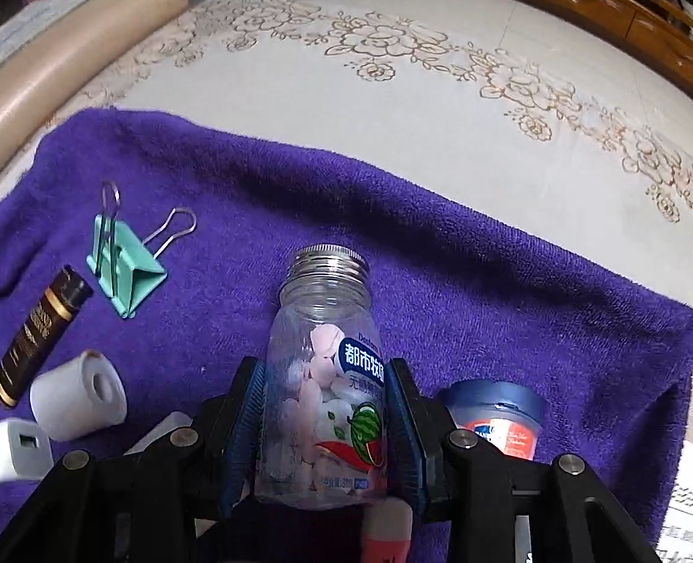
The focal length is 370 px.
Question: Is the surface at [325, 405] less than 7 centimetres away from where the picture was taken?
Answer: No

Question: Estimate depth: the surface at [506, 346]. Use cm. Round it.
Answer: Roughly 13 centimetres

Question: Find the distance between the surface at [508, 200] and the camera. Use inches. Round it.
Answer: Roughly 7 inches

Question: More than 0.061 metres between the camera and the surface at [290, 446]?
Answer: Yes

